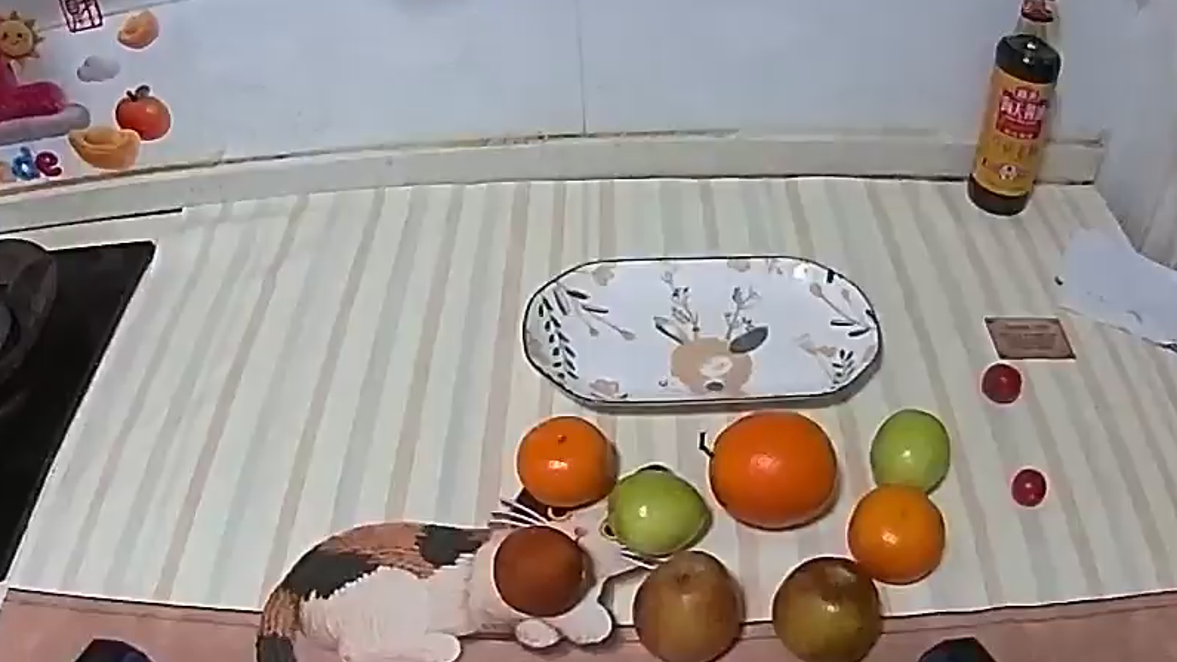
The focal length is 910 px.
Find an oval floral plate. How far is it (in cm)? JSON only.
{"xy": [628, 332], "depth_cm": 71.2}
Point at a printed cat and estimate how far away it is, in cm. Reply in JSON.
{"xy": [381, 593], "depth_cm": 58.0}
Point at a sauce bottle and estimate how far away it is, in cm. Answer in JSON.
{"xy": [1023, 79], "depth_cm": 68.8}
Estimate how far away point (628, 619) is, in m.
0.552
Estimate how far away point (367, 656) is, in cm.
54.8
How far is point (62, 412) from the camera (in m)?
0.715
